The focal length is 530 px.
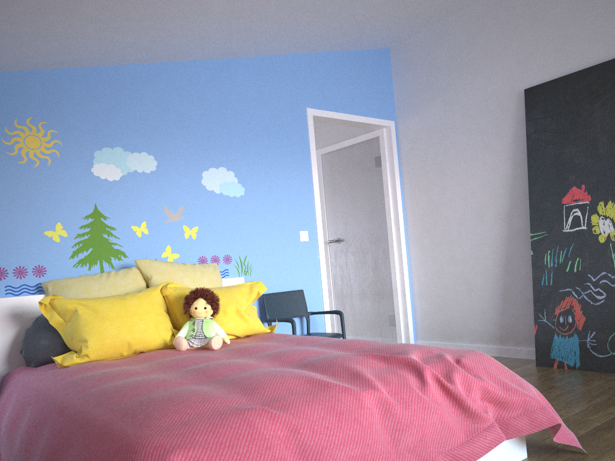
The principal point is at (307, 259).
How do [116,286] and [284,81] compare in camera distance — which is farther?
[284,81]

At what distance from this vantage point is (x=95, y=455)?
1.41 meters

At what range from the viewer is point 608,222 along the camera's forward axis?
11.2 ft

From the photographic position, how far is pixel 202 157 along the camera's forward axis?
371 centimetres

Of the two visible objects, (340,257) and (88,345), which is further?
(340,257)

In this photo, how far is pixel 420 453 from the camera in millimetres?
1638

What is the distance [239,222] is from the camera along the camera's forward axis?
12.6 ft

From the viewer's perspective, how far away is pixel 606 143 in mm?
3450

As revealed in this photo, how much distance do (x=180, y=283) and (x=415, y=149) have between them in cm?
265

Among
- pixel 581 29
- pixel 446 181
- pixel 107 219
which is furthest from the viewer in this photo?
pixel 446 181

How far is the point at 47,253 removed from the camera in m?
3.06

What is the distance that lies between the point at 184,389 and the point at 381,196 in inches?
142

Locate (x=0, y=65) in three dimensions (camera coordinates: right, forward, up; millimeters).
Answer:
(-1659, 2877, 1053)

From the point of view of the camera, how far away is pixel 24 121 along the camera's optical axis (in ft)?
9.95

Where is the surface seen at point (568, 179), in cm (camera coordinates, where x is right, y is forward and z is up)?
(179, 364, 55)

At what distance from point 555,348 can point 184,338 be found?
8.34 feet

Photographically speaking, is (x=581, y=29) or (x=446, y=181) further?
(x=446, y=181)

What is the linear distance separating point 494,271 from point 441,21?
2158mm

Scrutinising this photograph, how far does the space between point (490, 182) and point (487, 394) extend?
2708 mm

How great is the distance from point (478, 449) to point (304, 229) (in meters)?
2.68

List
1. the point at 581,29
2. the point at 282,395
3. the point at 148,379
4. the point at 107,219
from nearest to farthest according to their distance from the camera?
the point at 282,395 → the point at 148,379 → the point at 107,219 → the point at 581,29

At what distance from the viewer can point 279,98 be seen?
415 cm

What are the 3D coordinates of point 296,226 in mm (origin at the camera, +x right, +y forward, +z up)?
(-87, 4167, 260)
